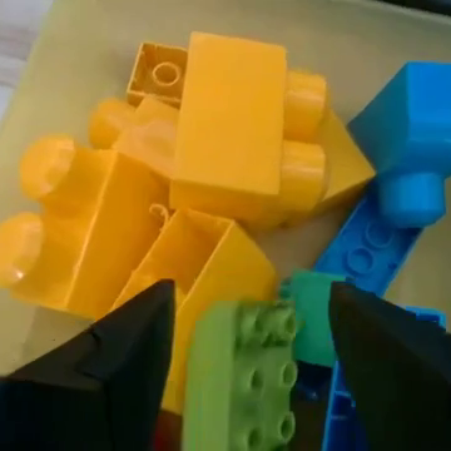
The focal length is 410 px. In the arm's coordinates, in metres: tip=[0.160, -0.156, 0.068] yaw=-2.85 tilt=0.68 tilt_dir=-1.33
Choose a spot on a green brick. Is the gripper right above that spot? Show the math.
Green brick: at (241, 363)
Going straight down, the gripper lands at: (247, 307)
Offset right in the picture ~ -0.002 m
Offset up in the picture ~ -0.016 m
Picture right, in the arm's axes = (cos(yaw), sin(yaw)) = (cos(-2.85), sin(-2.85)) = (-0.958, -0.287)
Picture up, in the arm's axes = (-sin(yaw), cos(yaw)) = (0.287, -0.958)
Move = offset right * picture right + offset up * picture up = -0.002 * (-0.958, -0.287) + (-0.016) * (0.287, -0.958) = (-0.003, 0.016) m
Goal = tip + move = (0.160, -0.156) + (-0.003, 0.016) = (0.157, -0.140) m
Length of the move = sqrt((-0.003)**2 + 0.016**2) = 0.016 m
Lined up (within 0.02 m)? 0.016 < 0.02, so yes
